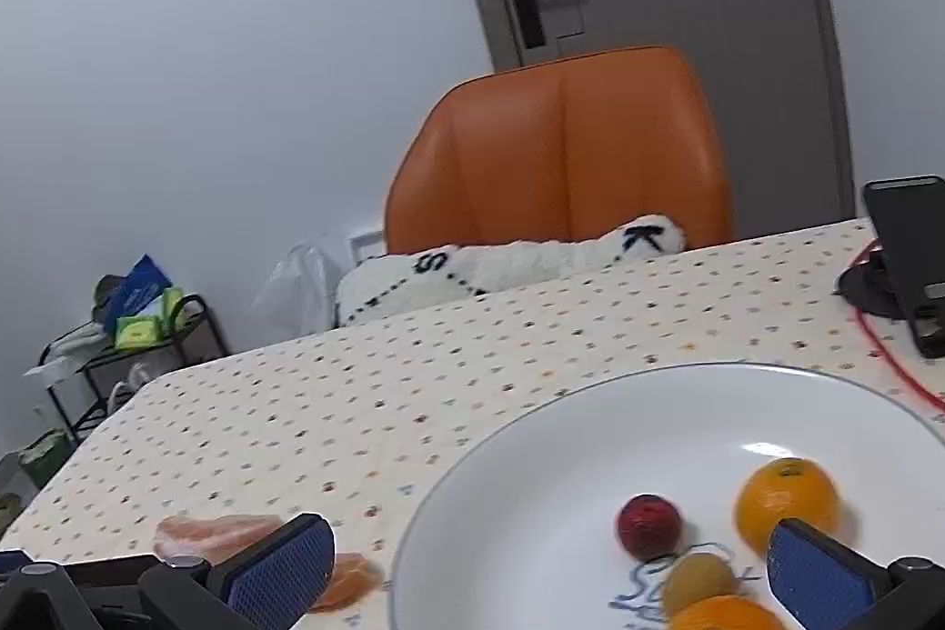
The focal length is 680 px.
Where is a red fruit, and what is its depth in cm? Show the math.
Position in the image: (651, 527)
Endpoints: (618, 536), (680, 516)
Span in pixels = sqrt((680 - 618)^2 + (536 - 516)^2) = 65 px
Real span: about 2.5 cm
Distance = focal length * real span / span in pixels = 680 * 2.5 / 65 = 26.2 cm
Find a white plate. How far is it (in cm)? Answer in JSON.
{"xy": [519, 601], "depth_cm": 24.7}
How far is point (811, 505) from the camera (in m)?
0.218
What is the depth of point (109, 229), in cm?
175.3
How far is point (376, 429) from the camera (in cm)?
40.3
